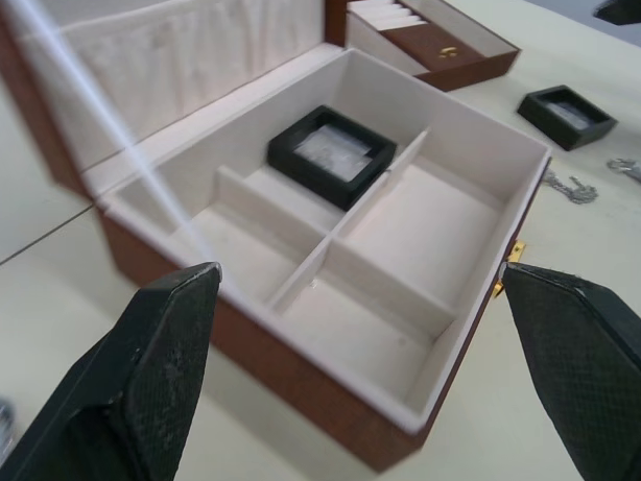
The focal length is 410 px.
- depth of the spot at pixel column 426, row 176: 31.3 cm
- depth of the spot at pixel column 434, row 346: 21.4 cm
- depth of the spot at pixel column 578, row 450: 7.2 cm
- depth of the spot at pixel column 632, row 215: 33.8 cm
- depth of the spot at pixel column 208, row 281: 9.5 cm
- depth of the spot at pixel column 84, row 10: 16.8 cm
